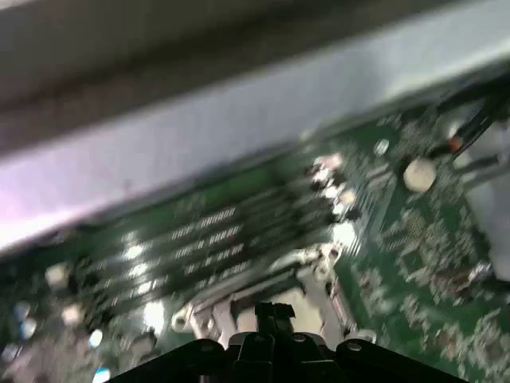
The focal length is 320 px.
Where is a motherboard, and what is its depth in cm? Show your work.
Position in the image: (351, 229)
Opposite edges: (38, 245), (488, 245)
Apparent size = 488 − 38 = 450 px
Real size ≈ 26.4 cm
Depth = focal length × real size ÷ apparent size = 320 × 26.4 ÷ 450 = 18.8 cm
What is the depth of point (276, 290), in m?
0.174
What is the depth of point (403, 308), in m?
0.192
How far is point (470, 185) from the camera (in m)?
0.219
